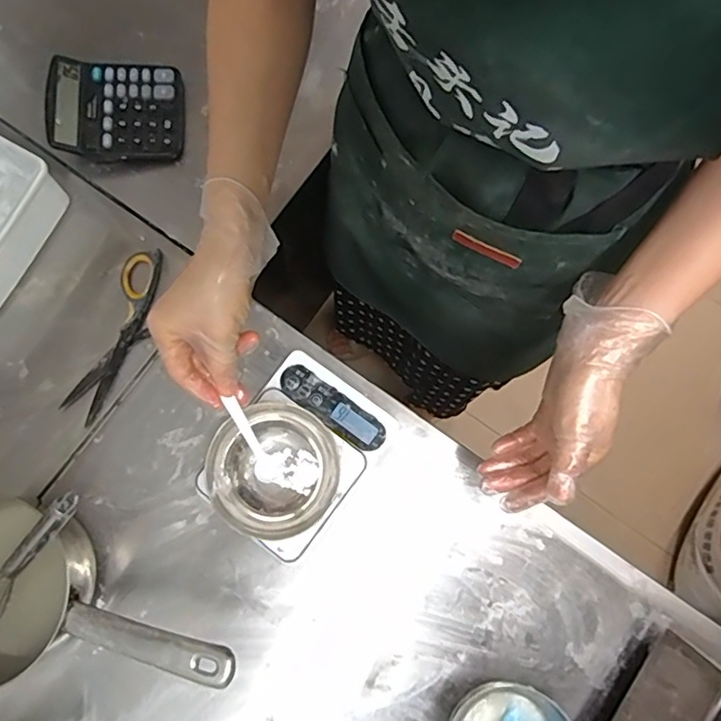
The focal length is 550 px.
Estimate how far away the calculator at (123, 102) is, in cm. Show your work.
Edges: (45, 109), (185, 109)
Real size ≈ 16.3 cm
Apparent size = 185 - 45 = 140 px
Depth = focal length * real size / apparent size = 550 * 16.3 / 140 = 64.0 cm
